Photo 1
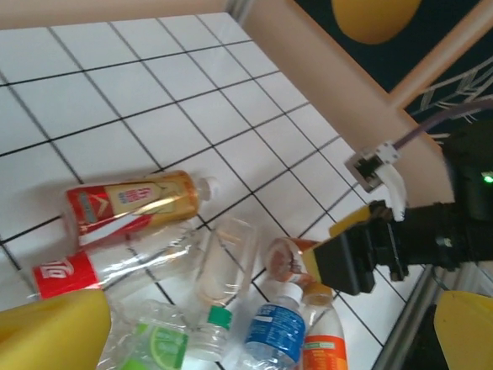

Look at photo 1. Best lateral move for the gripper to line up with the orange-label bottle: right.
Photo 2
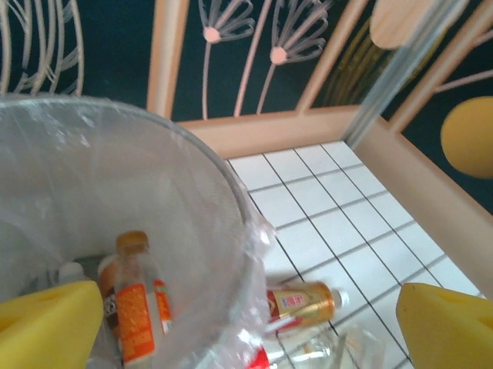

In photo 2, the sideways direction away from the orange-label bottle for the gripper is right.
